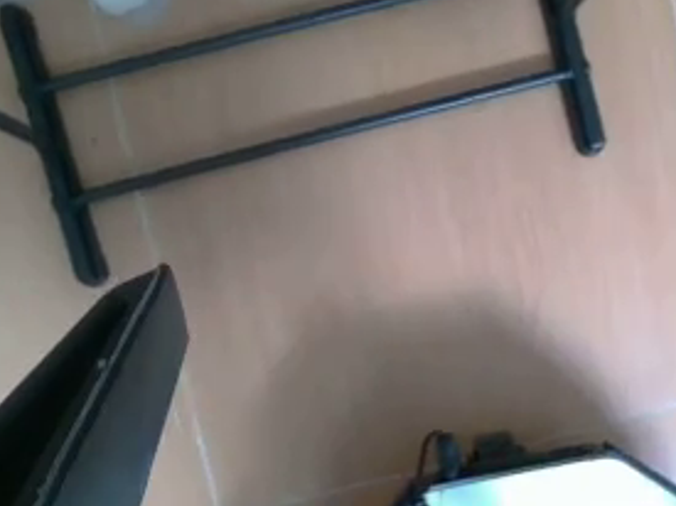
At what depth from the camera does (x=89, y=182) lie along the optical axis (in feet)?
4.019

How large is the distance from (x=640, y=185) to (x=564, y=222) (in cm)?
13.1

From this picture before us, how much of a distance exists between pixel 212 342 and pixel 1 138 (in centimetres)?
42.2

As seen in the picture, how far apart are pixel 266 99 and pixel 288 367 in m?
0.395

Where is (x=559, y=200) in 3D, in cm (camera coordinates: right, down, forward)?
(33.5, -8.0, 119.9)

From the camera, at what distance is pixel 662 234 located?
1190mm

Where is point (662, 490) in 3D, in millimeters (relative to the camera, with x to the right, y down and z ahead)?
(397, 290, 929)

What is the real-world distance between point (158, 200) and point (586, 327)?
26.10 inches

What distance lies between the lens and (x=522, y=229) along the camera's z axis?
1.198 metres

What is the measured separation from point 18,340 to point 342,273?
0.481m

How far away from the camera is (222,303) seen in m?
1.210

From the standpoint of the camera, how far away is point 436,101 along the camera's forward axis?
1198mm

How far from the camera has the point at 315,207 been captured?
121.2 centimetres

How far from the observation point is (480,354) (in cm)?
118.9

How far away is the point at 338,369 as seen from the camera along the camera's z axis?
119.7cm

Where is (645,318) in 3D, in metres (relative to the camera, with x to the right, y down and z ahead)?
(0.468, 0.098, 1.182)

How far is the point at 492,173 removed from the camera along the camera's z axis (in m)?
1.205

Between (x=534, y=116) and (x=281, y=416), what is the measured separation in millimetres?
587
